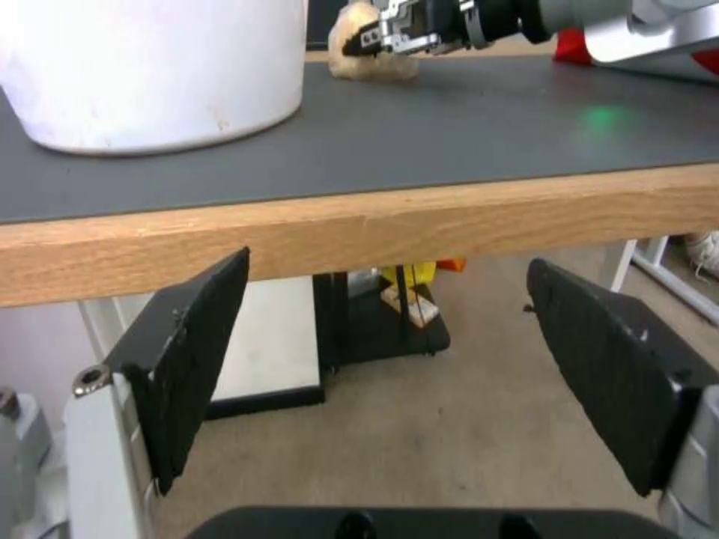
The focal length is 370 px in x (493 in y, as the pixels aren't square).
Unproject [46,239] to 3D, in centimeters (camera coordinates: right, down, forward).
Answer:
(-14.6, -1.1, 16.8)

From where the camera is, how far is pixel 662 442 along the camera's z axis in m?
0.075

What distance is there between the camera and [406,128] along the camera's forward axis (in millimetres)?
275

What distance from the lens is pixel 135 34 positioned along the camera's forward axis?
191 mm

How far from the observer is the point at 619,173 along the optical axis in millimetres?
214

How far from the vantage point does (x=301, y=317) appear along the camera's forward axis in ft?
3.363

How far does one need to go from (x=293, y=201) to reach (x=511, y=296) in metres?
1.506

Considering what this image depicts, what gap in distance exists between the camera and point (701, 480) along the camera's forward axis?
0.231 feet

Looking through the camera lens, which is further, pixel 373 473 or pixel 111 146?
pixel 373 473

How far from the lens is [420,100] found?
33.7 centimetres

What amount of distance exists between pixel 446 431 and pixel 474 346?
33.5 cm

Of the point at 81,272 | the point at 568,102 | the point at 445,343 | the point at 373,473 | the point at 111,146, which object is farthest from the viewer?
the point at 445,343

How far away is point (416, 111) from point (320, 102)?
9.0 cm

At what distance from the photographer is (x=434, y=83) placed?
394mm

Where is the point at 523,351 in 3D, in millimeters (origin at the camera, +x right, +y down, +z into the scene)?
(584, 213, 1301)

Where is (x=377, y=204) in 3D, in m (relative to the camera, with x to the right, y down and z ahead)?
(0.009, -0.026, 0.185)

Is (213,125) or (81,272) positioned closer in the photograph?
(81,272)

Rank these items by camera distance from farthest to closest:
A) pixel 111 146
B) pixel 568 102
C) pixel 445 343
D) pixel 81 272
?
pixel 445 343
pixel 568 102
pixel 111 146
pixel 81 272

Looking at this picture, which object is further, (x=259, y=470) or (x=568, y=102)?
(x=259, y=470)

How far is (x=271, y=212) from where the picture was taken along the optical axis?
7.14 inches

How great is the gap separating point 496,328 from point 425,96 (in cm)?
117.1

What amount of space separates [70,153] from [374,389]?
3.382 ft

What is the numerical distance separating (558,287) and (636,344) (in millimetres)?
28
